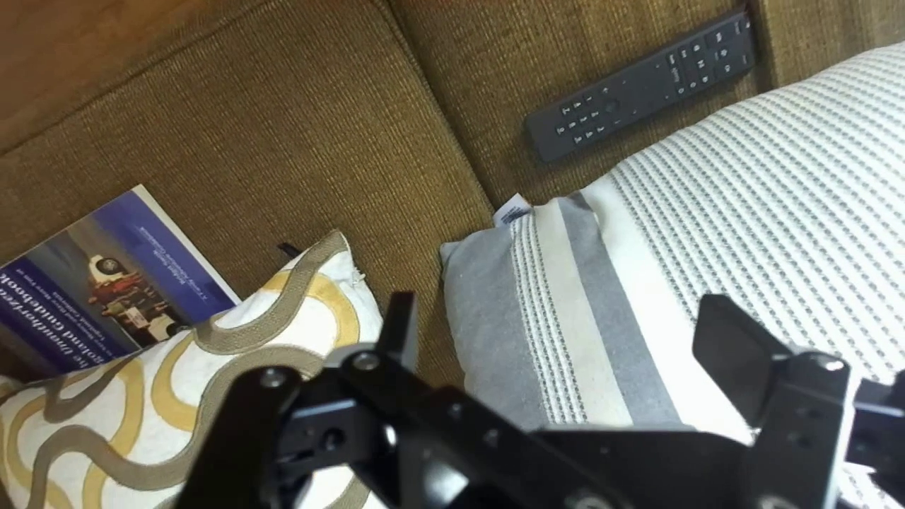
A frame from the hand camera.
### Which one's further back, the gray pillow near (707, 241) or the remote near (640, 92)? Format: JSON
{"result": "remote"}

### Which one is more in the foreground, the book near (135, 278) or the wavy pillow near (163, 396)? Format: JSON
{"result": "wavy pillow"}

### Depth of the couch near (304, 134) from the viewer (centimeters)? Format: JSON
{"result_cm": 43.9}

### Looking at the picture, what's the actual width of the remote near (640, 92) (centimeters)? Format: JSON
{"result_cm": 4.2}

